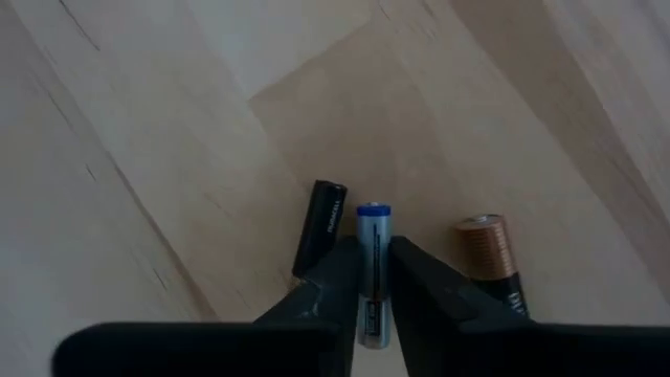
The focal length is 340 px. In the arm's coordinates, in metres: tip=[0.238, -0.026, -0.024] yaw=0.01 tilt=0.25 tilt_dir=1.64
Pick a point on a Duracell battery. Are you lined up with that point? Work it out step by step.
Duracell battery: pixel (319, 226)
Going straight down, the gripper lands at: (371, 249)
Error right in the image ≈ -0.016 m
Error up in the image ≈ 0.011 m
Image right, in the arm's axes = (cos(yaw), sin(yaw)) = (cos(0.01), sin(0.01)) = (1.000, 0.010)
Image up, in the arm's axes = (-sin(yaw), cos(yaw)) = (-0.010, 1.000)
Move = error right × image right + error up × image up = -0.016 × (1.000, 0.010) + 0.011 × (-0.010, 1.000) = (-0.016, 0.011) m
New position = tip + move = (0.238, -0.026) + (-0.016, 0.011) = (0.222, -0.015) m
Length of the move = √((-0.016)² + 0.011²) = 0.019 m
Lined up (within 0.02 m)? 0.019 < 0.02, so yes
